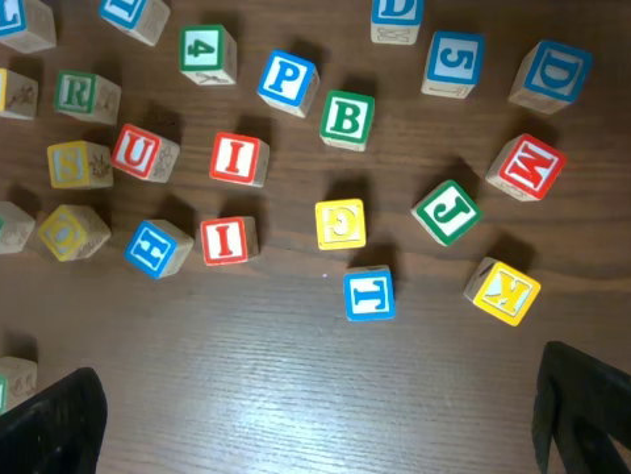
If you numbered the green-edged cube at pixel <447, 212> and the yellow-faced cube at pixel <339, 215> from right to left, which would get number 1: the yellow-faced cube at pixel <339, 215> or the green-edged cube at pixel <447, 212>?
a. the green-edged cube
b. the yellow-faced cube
a.
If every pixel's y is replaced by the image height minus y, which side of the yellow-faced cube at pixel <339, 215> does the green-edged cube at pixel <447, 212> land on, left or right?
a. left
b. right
b.
